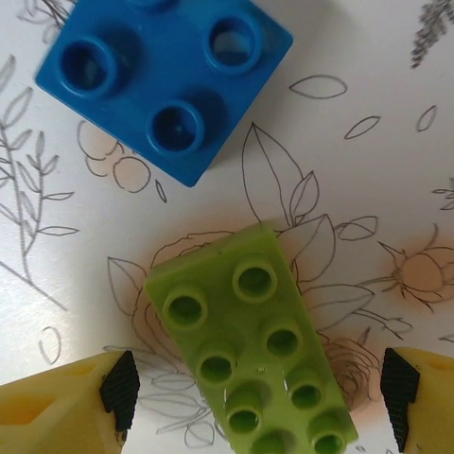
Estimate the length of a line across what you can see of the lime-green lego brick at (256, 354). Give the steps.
Real size ≈ 2.9 cm
Edges: (196, 380), (314, 331)
Size in pixels = √((314 − 196)² + (380 − 331)²) = 128 px
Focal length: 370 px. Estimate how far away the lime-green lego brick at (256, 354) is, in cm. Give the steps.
Distance = focal length × real size / size in pixels = 370 × 2.9 / 128 = 8.4 cm
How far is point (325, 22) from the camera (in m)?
0.078
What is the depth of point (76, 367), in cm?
8.1
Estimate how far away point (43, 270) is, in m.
0.088
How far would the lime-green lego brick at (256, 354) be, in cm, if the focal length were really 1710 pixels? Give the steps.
Distance = focal length × real size / size in pixels = 1710 × 2.9 / 128 = 38.7 cm
